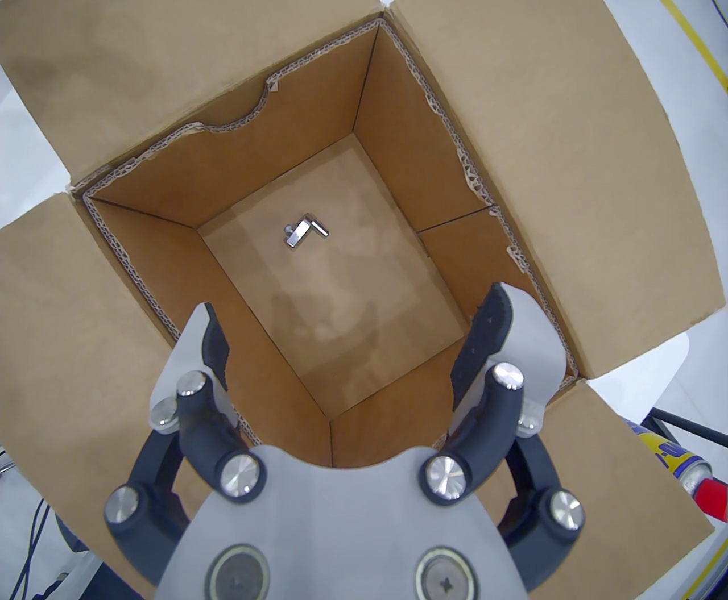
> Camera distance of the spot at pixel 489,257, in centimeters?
Maybe 22.4 cm.
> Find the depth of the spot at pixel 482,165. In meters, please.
The camera is 0.177 m from the spot at pixel 482,165.
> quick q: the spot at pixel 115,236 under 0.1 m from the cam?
No.
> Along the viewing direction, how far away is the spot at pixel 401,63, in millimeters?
About 177 mm.
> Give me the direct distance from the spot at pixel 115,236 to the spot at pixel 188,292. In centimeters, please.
They're about 6.3 cm apart.
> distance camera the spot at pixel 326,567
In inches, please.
It's 1.8 in away.
